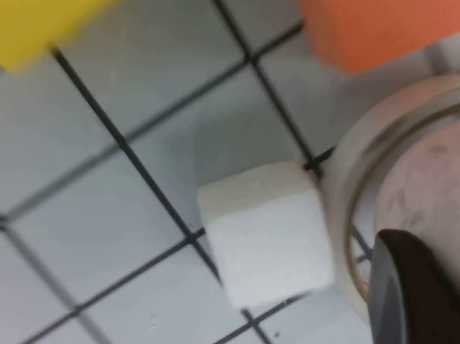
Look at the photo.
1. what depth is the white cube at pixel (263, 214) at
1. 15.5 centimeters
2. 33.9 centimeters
1
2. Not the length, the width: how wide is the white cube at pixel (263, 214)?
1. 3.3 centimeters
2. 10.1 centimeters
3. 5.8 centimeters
1
